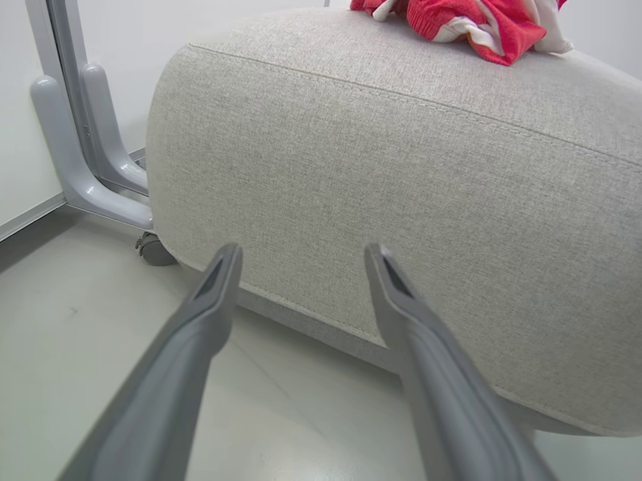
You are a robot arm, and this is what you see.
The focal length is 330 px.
Prompt: distance from camera to the spot at pixel (569, 459)?
Response: 377 mm, roughly.

Prompt: What's the z-distance of the spot at pixel (53, 282) from the camera?
Response: The depth is 448 mm.

Prompt: Is the spot at pixel (208, 437) nearer to the point the photo was taken from than the spot at pixel (3, 288)? Write 1 for yes and 0 for no.
Response: 1

Prompt: Would you say the spot at pixel (315, 270) sits under 100 mm away from the camera? Write 1 for yes and 0 for no.
Response: 0

